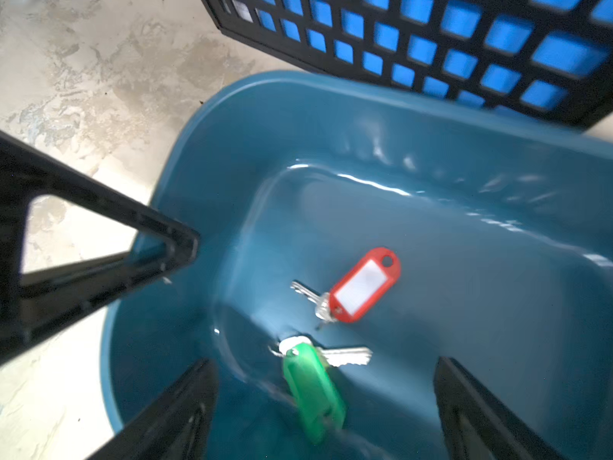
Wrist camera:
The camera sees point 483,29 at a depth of 11 centimeters.
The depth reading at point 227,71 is 22 centimeters.
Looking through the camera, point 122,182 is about 22 centimeters away.
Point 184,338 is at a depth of 16 centimeters.
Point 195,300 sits 17 centimeters from the camera.
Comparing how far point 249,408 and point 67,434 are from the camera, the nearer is point 249,408.
